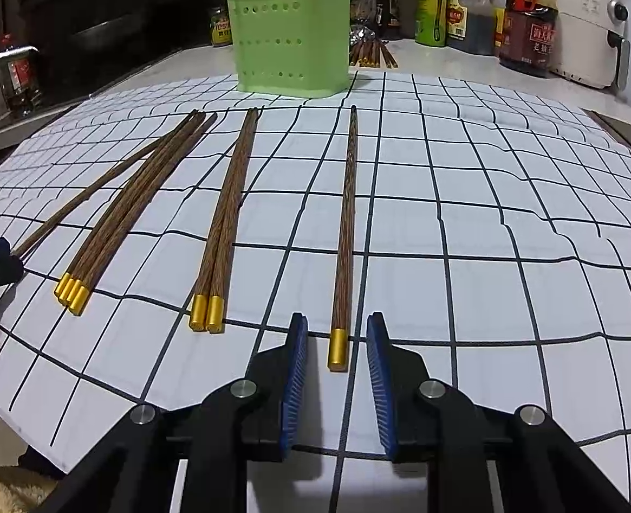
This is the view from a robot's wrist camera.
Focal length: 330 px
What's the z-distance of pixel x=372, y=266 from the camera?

roughly 6.2 in

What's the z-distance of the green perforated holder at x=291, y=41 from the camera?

roughly 12.0 in

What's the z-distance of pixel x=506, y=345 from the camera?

roughly 4.7 in

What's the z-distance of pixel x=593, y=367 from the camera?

roughly 4.0 in

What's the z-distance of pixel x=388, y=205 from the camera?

roughly 7.5 in

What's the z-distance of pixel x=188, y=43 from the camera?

roughly 31.1 in

